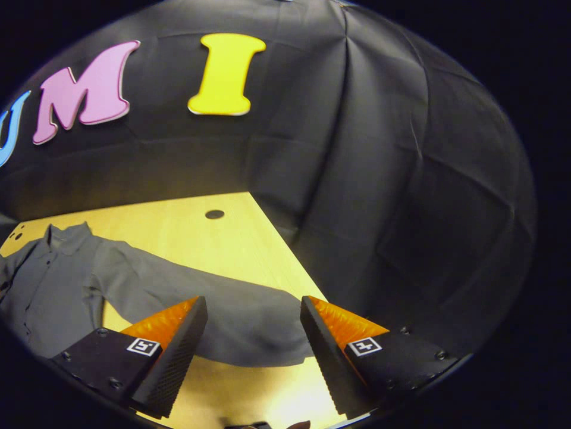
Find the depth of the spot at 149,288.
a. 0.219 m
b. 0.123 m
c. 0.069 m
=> a
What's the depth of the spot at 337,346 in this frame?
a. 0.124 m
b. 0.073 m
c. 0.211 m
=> b
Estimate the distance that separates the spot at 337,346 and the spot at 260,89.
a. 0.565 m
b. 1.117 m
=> a
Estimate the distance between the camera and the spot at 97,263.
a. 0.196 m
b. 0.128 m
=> a
